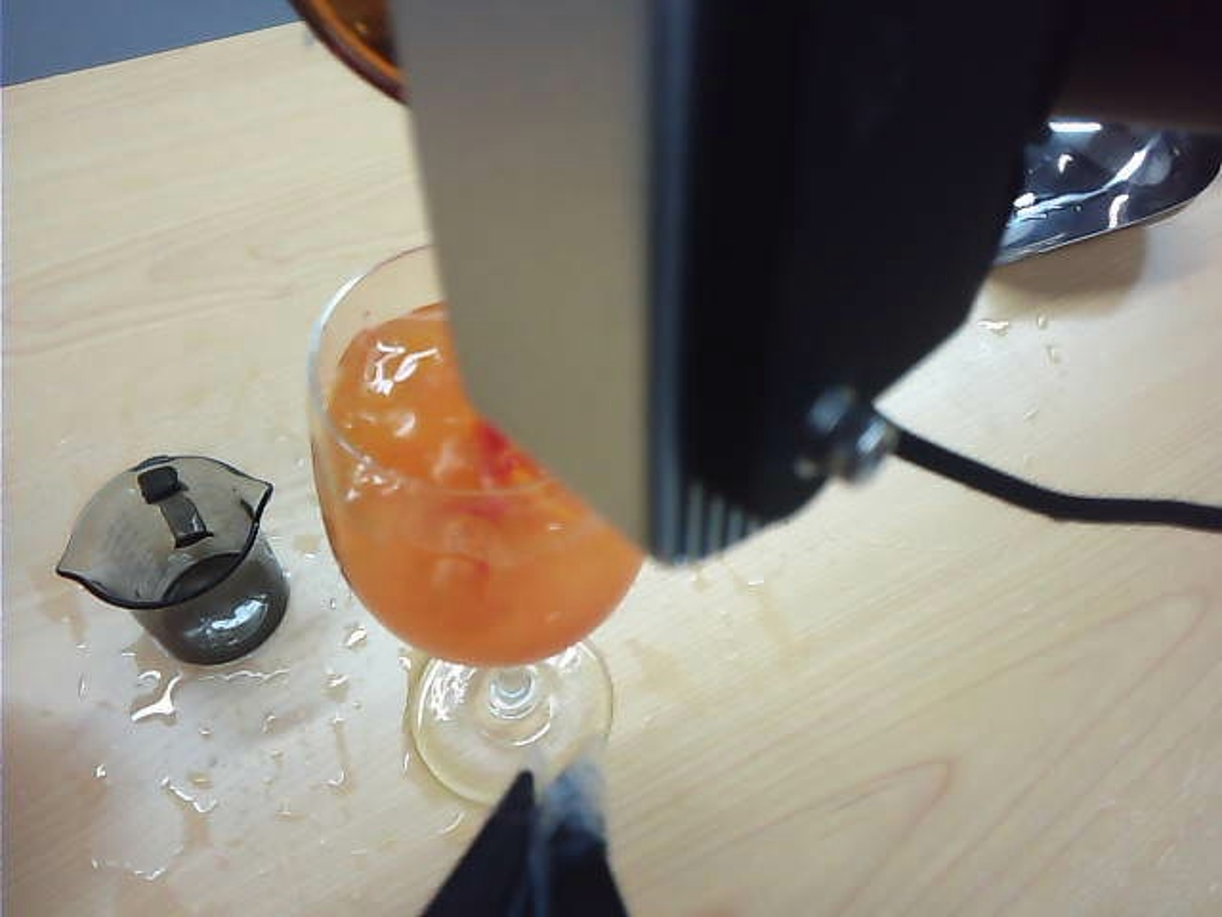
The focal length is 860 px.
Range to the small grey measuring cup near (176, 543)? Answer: 33.7 cm
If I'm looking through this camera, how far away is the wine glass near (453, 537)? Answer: 16.3 cm
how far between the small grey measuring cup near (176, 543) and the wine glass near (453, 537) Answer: 22.6 cm
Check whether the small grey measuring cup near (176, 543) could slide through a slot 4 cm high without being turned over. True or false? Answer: false
